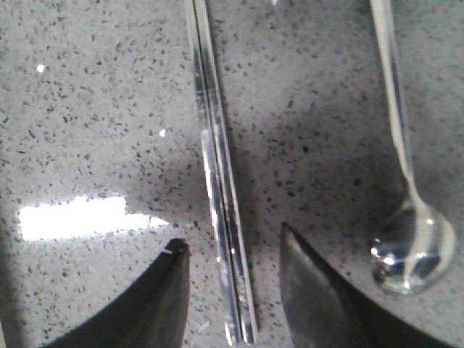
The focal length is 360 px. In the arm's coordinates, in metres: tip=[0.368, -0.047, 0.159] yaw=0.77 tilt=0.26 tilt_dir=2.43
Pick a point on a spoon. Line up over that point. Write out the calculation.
Spoon: at (413, 251)
Spot straight below the gripper: (240, 228)
Error right in the picture ~ 0.077 m
Error up in the picture ~ -0.012 m
Picture right, in the arm's axes = (cos(yaw), sin(yaw)) = (cos(0.77), sin(0.77)) = (0.718, 0.696)
Picture up, in the arm's axes = (-sin(yaw), cos(yaw)) = (-0.696, 0.718)
Move = error right * picture right + error up * picture up = 0.077 * (0.718, 0.696) + (-0.012) * (-0.696, 0.718) = (0.064, 0.045) m
Goal = tip + move = (0.368, -0.047) + (0.064, 0.045) = (0.432, -0.002) m
Distance to move = sqrt(0.064**2 + 0.045**2) = 0.078 m
Already lined up (within 0.02 m)? 0.078 >= 0.02, so no
